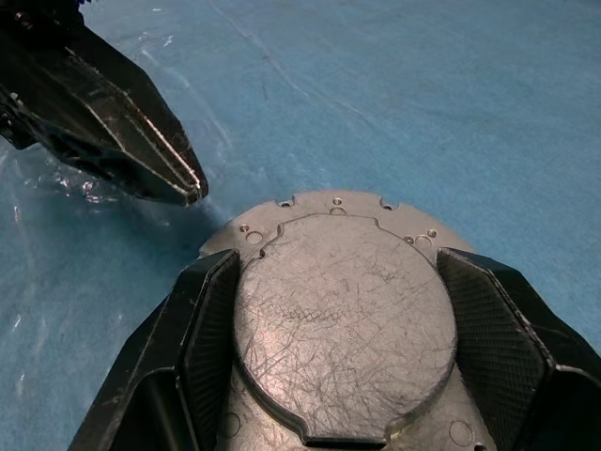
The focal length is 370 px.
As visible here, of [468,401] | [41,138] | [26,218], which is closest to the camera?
[468,401]

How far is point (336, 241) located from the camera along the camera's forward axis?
0.329ft

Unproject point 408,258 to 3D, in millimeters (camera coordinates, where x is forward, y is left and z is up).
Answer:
(97, -29, -8)

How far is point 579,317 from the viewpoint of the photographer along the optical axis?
13.1 centimetres

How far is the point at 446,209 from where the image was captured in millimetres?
162

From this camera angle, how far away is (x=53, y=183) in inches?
7.25

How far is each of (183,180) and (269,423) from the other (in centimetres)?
5.7

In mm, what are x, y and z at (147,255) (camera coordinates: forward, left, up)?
(154, 62, -11)

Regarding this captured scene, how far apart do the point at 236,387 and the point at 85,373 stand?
0.075 m

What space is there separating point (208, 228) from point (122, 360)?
10.1 cm

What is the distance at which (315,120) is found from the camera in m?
0.202

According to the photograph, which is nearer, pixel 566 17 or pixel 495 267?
pixel 495 267

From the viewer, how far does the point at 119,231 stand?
0.163 m

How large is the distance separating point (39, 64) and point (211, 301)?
0.080 m

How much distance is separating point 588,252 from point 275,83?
18.0 centimetres

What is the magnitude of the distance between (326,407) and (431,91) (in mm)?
194

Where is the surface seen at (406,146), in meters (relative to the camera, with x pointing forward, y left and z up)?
(0.187, -0.055, 0.041)

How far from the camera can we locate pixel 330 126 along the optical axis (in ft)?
0.652

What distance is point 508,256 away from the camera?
14.7cm

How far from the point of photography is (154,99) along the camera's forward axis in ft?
0.326

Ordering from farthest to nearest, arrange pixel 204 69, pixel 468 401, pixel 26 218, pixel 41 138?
pixel 204 69 → pixel 26 218 → pixel 41 138 → pixel 468 401

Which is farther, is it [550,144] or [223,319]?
[550,144]

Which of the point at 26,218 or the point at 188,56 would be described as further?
the point at 188,56
